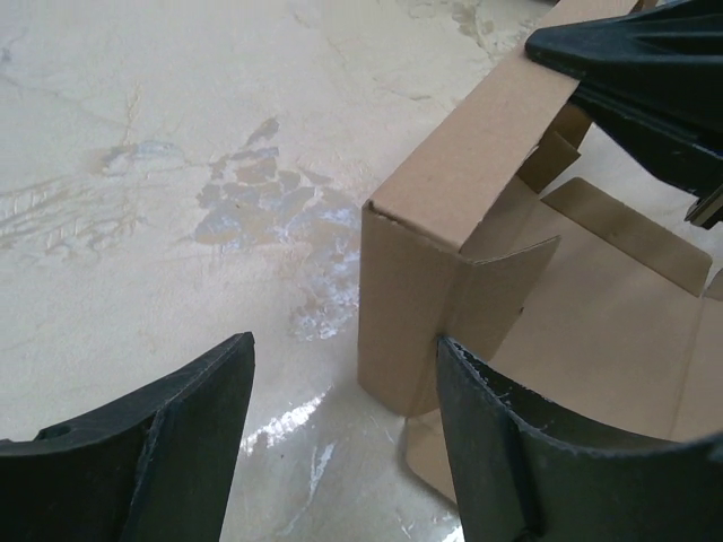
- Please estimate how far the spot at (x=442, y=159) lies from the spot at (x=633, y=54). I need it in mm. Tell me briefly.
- That's roughly 84 millimeters.
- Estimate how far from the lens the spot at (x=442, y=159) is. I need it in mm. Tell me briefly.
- Somewhere near 133 millimeters.
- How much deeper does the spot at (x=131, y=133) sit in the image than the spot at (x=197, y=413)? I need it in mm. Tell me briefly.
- 193 millimeters more distance.
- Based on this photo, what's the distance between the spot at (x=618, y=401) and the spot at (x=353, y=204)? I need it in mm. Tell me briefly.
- ~199 millimeters
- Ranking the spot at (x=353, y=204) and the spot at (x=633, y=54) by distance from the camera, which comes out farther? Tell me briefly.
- The spot at (x=353, y=204) is further away.
